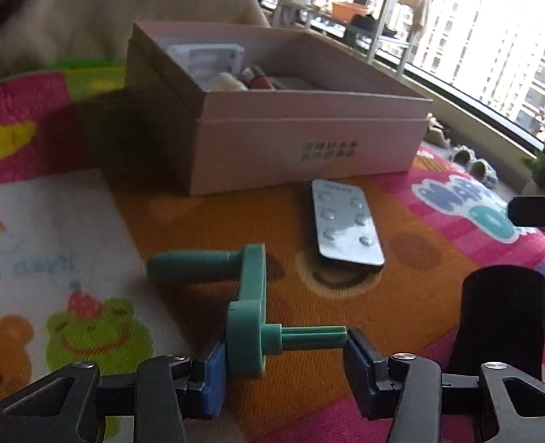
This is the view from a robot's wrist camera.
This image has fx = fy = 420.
### hey which is further back, the open pink box at 302,137 or the green crank handle at 249,310
the open pink box

### How far does the camera sit from the colourful play mat at 5,215?
0.202m

### Depth ordering question: pixel 487,28 in front of the grey remote control at 347,229 relative to the camera?
no

### Pixel 164,287 and pixel 183,125: which of them is farther from the lens?
pixel 183,125

